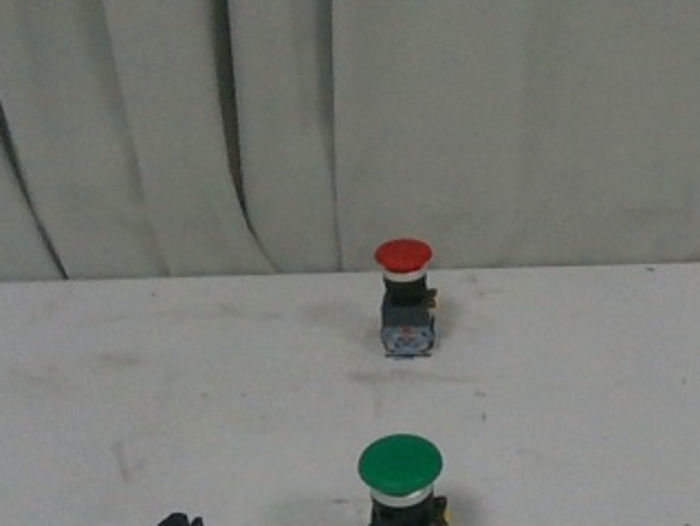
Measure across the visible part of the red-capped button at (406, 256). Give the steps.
True span ≈ 3.8 cm
Opposite edges: (375, 256), (432, 256)
Apparent span = 432 - 375 = 57 px
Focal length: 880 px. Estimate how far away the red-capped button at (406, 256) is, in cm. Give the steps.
Distance = focal length · true span / apparent span = 880 · 3.8 / 57 = 58.7 cm
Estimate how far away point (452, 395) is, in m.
0.57
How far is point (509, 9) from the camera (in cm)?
57.9
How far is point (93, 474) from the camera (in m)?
0.51
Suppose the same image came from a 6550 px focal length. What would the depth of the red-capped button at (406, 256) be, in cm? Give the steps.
Distance = focal length · true span / apparent span = 6550 · 3.8 / 57 = 436.7 cm
